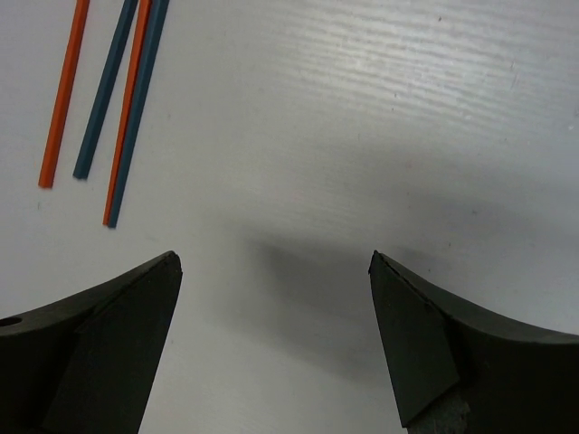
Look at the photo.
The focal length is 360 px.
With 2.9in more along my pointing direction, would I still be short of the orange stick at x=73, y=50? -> Yes
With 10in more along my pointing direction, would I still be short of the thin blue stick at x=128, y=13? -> No
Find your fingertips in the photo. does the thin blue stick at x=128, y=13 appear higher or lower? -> The thin blue stick at x=128, y=13 is higher in the photo.
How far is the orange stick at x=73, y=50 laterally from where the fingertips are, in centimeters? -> Looks like 13.0cm to the left.
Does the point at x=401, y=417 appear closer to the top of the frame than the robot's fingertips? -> No.
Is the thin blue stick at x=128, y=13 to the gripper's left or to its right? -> Left, I think.
